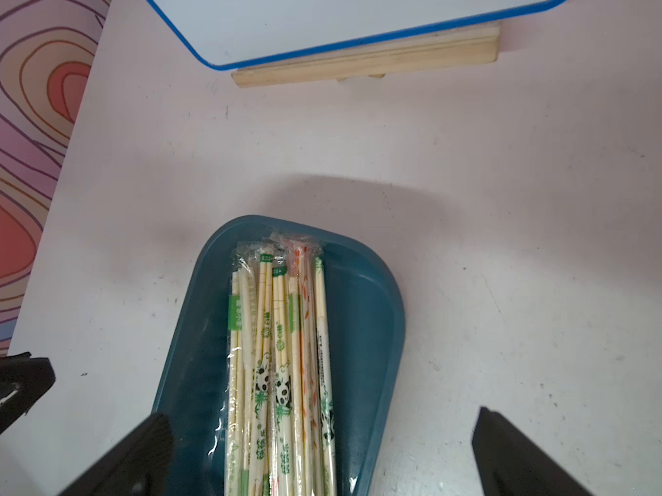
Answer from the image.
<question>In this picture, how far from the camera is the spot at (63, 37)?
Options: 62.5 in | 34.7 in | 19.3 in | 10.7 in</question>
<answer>19.3 in</answer>
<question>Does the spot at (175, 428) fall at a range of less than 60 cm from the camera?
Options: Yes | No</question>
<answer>Yes</answer>
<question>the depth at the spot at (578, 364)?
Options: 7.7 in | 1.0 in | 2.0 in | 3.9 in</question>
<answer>7.7 in</answer>
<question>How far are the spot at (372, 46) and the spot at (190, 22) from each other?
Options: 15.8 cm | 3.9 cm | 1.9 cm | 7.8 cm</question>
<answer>15.8 cm</answer>
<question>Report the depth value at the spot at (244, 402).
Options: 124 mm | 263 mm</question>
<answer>263 mm</answer>
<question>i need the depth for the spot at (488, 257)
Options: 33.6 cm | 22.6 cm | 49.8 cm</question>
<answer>22.6 cm</answer>
